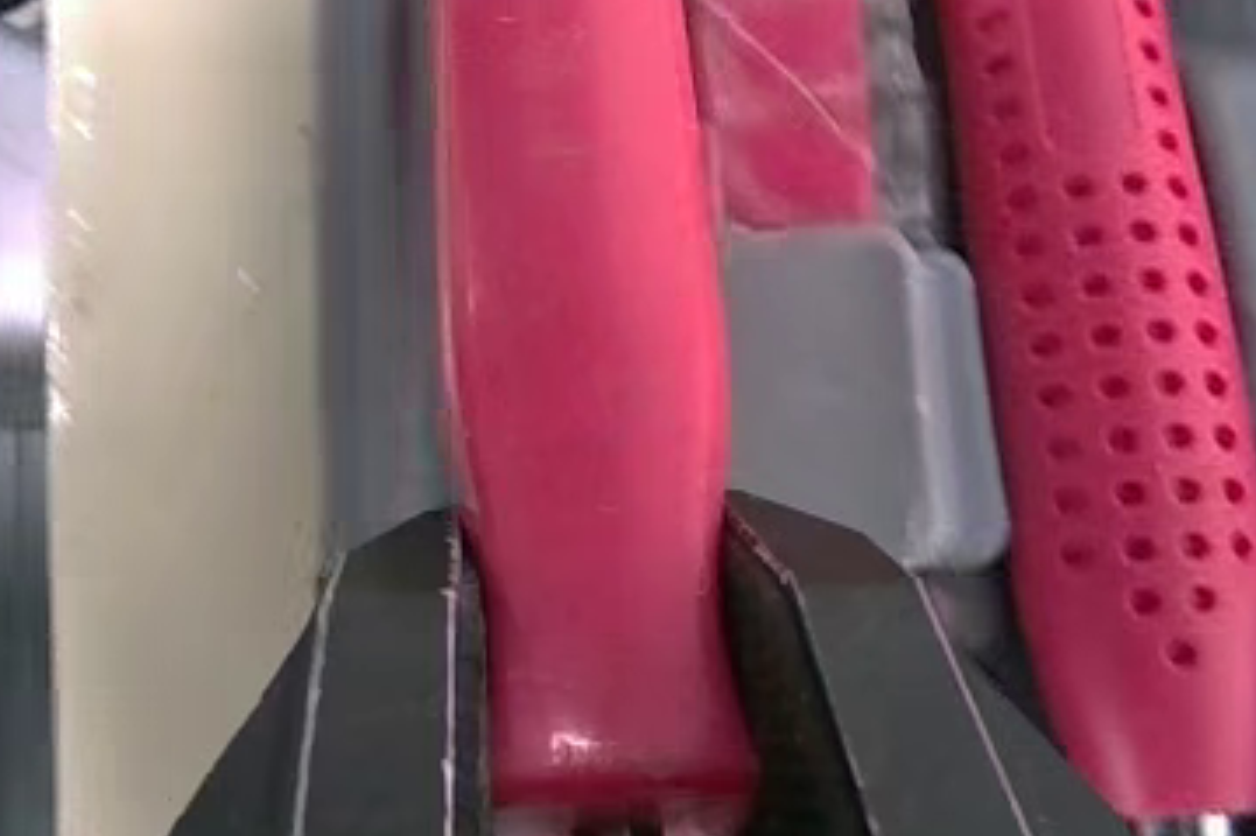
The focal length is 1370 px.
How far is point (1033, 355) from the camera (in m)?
0.117
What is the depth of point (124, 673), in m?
0.135
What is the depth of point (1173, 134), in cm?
11.8
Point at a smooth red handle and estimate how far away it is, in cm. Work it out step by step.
Pixel: (579, 299)
Edge pixels: (441, 314), (720, 295)
Apparent size = √((720 − 441)² + (314 − 295)²) = 280 px
Physical size ≈ 1.9 cm
Depth = focal length × physical size ÷ apparent size = 1370 × 1.9 ÷ 280 = 9.3 cm
